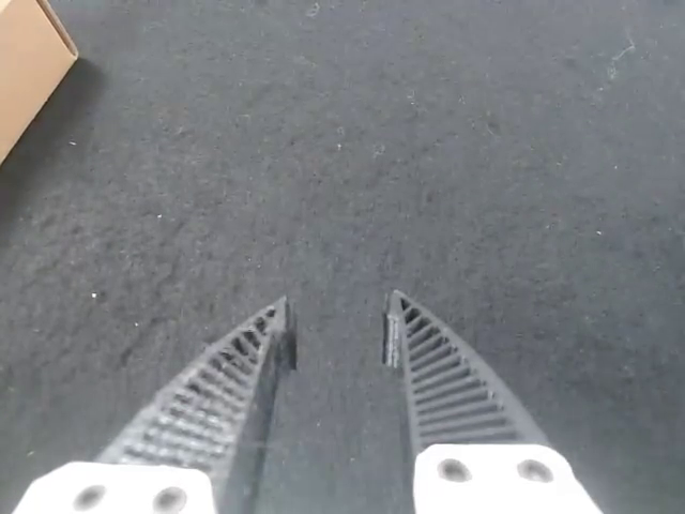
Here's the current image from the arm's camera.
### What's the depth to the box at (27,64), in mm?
247

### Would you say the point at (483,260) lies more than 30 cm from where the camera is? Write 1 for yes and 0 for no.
0

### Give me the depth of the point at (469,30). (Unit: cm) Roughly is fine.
26

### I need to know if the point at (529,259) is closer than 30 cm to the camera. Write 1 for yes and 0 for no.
1

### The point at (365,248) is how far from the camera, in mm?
207

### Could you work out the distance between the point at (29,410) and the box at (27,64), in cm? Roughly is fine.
17

